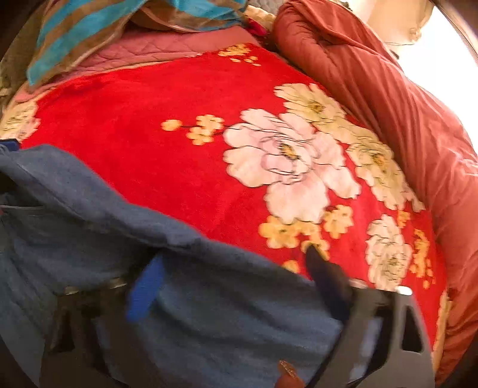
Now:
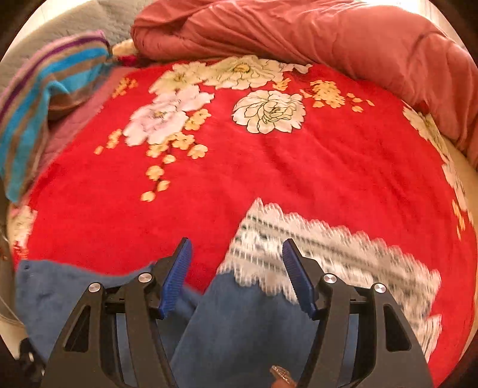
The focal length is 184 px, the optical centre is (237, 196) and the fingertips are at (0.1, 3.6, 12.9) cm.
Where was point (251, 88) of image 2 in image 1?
[384, 206]
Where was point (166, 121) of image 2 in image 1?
[298, 179]
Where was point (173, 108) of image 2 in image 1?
[309, 159]
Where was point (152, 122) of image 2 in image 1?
[277, 160]
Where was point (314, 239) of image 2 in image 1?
out of view
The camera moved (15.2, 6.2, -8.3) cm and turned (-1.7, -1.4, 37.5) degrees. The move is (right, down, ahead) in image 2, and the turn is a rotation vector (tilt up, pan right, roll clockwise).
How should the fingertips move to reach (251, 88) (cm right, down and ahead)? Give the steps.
Same point in image 1: (384, 206)
Lens distortion: too large to triangulate
Depth by eye ≈ 27.3 cm
Right of the camera ≈ 2.3 cm
Down from the camera ≈ -18.4 cm
From the fingertips = (right, down, depth) − fingertips = (2.3, -18.4, 27.3) − (0.1, 3.6, 12.9) = (2.2, -22.0, 14.4) cm
Would closing now pinch that exact spot? no
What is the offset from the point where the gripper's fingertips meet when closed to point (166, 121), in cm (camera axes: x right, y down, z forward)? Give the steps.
Same point in image 1: (298, 179)
Lens distortion: too large to triangulate
Depth by eye ≈ 25.6 cm
Right of the camera ≈ -11.2 cm
Down from the camera ≈ -11.8 cm
From the fingertips = (right, down, depth) − fingertips = (-11.2, -11.8, 25.6) − (0.1, 3.6, 12.9) = (-11.3, -15.4, 12.7) cm
Would closing now pinch that exact spot? no
